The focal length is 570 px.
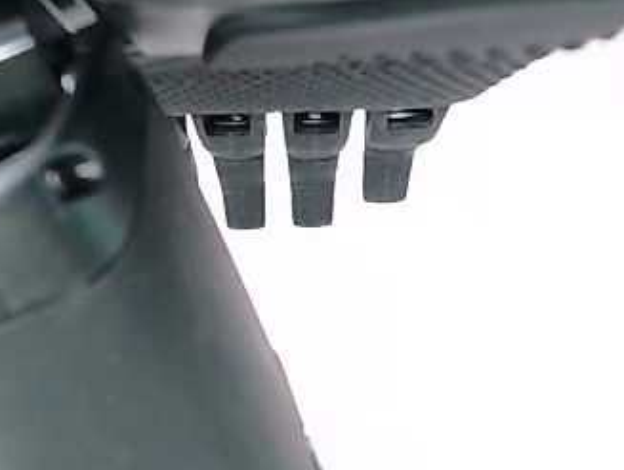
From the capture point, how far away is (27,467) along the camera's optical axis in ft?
0.181

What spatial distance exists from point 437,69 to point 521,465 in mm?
495

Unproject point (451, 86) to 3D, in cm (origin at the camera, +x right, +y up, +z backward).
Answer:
(1.9, 2.0, -8.3)

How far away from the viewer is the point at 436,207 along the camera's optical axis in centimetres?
55.9

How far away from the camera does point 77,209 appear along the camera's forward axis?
50 mm

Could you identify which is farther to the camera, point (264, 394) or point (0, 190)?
point (264, 394)

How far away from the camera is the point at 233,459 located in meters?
0.064

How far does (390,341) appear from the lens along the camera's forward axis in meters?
0.550

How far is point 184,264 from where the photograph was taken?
2.33 inches

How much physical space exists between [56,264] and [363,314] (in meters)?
0.526

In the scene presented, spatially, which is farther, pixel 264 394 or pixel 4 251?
pixel 264 394

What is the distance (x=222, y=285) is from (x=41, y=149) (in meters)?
0.025

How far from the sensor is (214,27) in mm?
58

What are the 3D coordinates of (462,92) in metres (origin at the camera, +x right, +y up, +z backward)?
(0.021, 0.020, -0.087)

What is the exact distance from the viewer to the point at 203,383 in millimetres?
61

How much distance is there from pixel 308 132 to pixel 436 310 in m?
0.425

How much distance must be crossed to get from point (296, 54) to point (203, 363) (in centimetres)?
3.5

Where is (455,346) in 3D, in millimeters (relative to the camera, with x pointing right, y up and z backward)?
(126, -101, -528)

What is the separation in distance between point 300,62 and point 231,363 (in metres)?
0.035

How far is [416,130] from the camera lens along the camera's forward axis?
129mm
